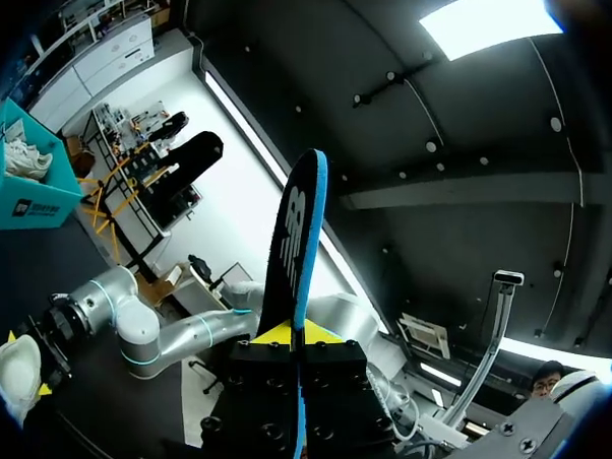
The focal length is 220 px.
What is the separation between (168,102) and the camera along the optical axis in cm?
249.7

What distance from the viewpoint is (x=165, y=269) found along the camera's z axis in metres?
2.532

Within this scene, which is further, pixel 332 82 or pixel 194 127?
pixel 194 127

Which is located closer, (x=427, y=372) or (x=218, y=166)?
(x=218, y=166)

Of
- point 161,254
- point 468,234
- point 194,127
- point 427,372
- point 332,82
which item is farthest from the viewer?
point 427,372

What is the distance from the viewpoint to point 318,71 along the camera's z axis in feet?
7.528

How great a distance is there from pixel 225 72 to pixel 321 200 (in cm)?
364.3

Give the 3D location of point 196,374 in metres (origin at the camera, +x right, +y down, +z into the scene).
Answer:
(-1.177, 1.560, 1.713)

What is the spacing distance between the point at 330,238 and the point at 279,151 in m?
1.542

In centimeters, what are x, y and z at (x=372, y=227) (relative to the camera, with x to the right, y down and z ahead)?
(115.6, -3.2, 361.4)

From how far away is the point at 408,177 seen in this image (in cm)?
215.8

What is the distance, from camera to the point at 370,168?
9.113ft

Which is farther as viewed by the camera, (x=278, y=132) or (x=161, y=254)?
(x=278, y=132)

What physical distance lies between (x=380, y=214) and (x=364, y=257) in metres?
0.799

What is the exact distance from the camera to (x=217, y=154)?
6.647 ft

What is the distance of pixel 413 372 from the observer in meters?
4.371

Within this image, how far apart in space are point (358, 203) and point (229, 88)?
2.624 m

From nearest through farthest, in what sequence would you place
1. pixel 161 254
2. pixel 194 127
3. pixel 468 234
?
pixel 468 234 → pixel 161 254 → pixel 194 127

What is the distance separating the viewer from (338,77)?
7.119ft

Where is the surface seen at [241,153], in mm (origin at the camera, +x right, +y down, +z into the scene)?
(-994, -1187, 3098)

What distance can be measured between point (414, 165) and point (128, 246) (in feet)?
12.834

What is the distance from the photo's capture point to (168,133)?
1958 mm

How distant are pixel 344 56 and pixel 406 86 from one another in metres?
0.837
